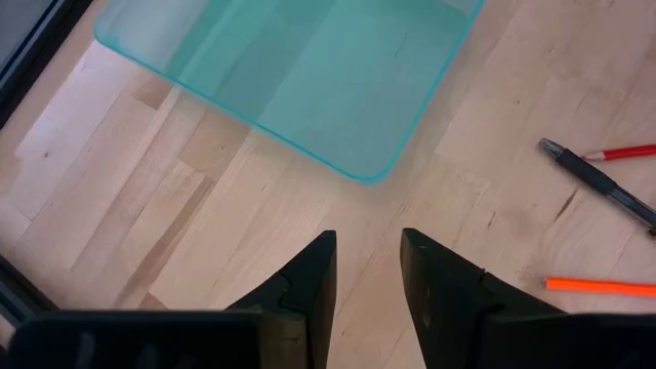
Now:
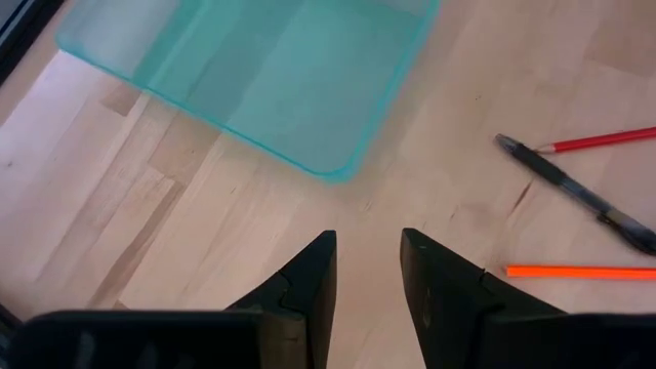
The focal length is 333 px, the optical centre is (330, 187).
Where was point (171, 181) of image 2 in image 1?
[201, 177]
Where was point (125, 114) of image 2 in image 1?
[156, 107]
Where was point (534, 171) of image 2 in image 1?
[580, 179]
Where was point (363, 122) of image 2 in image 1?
[398, 122]
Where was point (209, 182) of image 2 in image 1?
[239, 179]
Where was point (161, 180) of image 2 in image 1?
[191, 175]
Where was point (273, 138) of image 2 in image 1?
[304, 136]
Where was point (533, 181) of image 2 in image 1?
[578, 190]
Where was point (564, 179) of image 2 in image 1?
[612, 189]
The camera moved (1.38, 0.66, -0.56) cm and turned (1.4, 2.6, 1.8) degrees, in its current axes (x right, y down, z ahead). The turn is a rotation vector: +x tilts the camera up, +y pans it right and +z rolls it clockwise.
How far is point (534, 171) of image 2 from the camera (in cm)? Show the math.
Same point in image 1: (580, 179)
Lens distortion: small
Corrected for the turn = (580, 179) rotated by (-1.4, -2.6, -1.8) degrees = (557, 180)
Disparity in x = 557 - 534 = 23 px
Pixels from centre = 557 - 330 = 227 px
Depth = (focal length × move right - pixels from centre × move ahead) / disparity = (333 × 1.38 - 227 × (-0.56)) / 23 = (459.54 - (-127.12)) / 23 = 586.66 / 23 = 25.5 cm
